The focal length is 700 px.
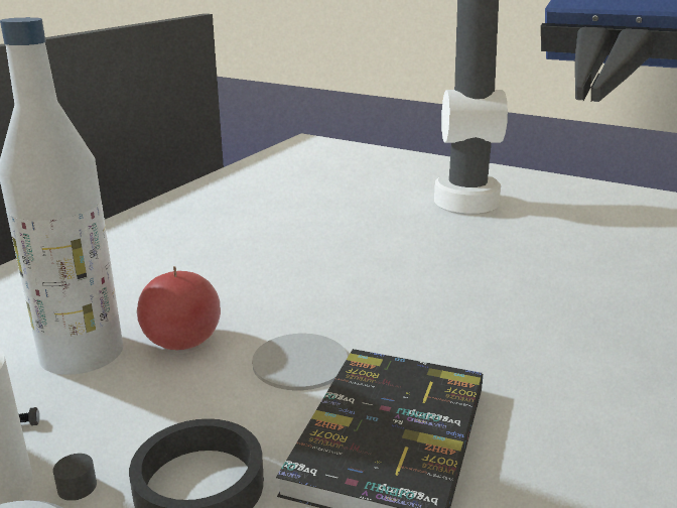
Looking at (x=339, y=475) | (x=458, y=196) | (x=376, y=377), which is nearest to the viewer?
(x=339, y=475)

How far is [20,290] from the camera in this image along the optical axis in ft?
2.568

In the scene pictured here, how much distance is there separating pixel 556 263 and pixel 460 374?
303 millimetres

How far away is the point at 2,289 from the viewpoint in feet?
2.576

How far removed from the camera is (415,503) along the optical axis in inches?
18.48

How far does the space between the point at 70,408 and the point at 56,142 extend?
0.220 m

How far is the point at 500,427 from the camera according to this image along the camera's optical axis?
0.568 meters

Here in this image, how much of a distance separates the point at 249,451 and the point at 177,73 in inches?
38.76

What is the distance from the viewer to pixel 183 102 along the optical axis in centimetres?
136.7

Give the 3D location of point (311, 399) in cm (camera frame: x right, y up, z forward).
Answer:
(-2.3, -12.5, 60.3)

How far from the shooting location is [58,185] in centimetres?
56.7

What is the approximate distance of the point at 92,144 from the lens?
119.1 centimetres

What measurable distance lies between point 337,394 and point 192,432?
12.0 centimetres

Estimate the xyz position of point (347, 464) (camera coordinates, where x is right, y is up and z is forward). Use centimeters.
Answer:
(0.6, -15.1, 50.4)

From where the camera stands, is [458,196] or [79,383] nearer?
[79,383]

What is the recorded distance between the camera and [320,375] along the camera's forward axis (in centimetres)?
62.8

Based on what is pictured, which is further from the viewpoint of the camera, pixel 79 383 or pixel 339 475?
pixel 79 383
